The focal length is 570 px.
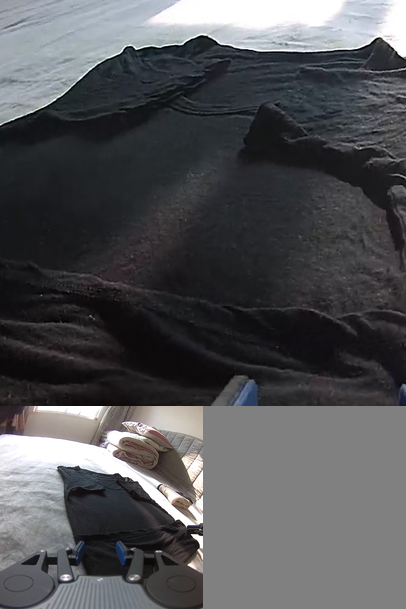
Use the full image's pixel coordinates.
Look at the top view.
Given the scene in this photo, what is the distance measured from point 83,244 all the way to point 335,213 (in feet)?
0.444

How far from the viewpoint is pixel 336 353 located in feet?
0.639

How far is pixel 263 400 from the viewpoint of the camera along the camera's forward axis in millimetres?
167

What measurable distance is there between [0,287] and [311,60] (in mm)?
332

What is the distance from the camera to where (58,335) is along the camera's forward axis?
24.4cm

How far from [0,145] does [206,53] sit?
223 mm

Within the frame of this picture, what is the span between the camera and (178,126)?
42.0 cm

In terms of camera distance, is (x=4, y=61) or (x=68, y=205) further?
(x=4, y=61)

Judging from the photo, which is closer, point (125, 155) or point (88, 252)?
point (88, 252)

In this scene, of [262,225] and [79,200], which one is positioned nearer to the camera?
[262,225]

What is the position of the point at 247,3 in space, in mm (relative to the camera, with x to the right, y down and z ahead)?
(52, -271, 742)

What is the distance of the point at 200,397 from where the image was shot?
0.195 meters

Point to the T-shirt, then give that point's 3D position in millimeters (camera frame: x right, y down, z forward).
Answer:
(184,203), at (-10, 0, 319)

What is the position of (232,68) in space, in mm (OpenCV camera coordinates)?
(24, -121, 503)

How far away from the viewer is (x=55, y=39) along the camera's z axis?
2.571ft

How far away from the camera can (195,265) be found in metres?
0.265

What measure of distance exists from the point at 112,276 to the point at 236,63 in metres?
0.295

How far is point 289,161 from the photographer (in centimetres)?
33.7
